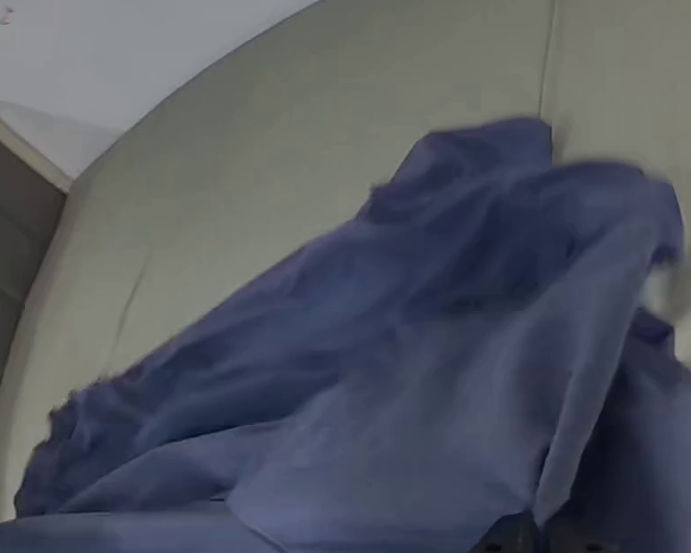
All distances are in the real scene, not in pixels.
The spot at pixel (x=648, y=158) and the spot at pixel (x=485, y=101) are 6.3 inches apart.
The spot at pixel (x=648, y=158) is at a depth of 11.2 inches.
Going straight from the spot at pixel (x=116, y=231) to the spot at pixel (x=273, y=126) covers 13.1 inches.
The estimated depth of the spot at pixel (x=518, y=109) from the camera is 14.9 inches.
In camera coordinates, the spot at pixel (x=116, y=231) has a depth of 30.1 inches.
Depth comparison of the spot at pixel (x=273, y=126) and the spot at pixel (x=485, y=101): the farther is the spot at pixel (x=273, y=126).
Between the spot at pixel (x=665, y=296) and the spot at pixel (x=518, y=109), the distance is 8.2 inches.
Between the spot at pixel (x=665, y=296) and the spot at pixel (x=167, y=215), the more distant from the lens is the spot at pixel (x=167, y=215).
